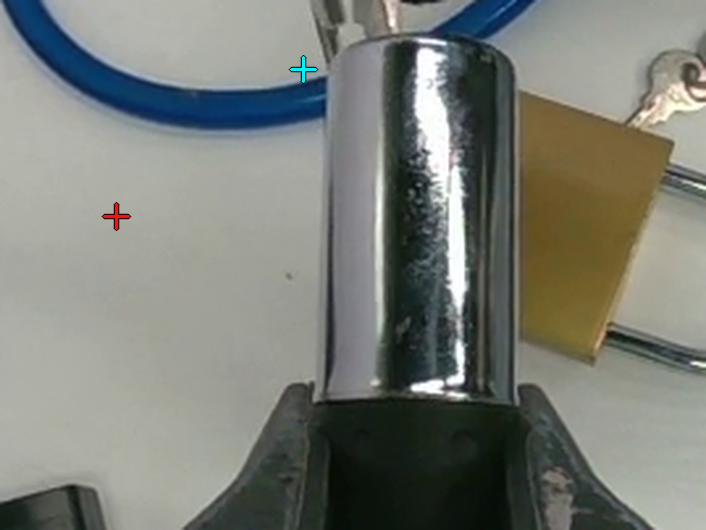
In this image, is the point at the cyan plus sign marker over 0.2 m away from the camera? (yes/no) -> yes
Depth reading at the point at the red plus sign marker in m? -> about 0.345 m
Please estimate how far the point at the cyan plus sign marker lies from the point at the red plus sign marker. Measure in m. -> about 0.072 m
